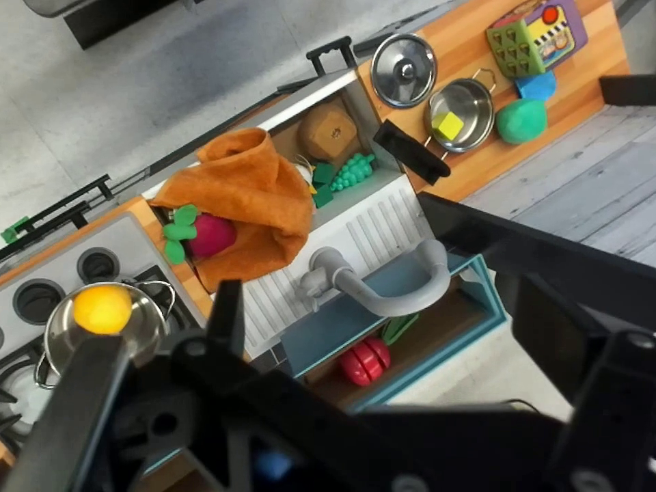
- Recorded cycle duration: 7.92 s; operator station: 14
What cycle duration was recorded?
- 7.92 s
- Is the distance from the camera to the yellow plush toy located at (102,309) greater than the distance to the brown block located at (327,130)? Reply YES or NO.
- NO.
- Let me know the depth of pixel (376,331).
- I'd say 60.8cm.
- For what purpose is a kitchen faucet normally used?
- Dispensing water
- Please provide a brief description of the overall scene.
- The photo shows a toy kitchen seen from above, with a sink, a stove and a wooden countertop. An orange cloth and several colourful play items lie in and around the sink, while metal cookware rests on the stove and the counter. Dark parts of a robot or gripper cover much of the lower foreground.
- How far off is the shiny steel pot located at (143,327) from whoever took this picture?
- It's about 55.6cm away.
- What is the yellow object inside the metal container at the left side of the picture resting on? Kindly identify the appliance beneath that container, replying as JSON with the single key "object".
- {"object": "stove"}
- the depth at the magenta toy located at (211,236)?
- It's roughly 65.2cm from the lens.
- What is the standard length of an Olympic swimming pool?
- 50 metres
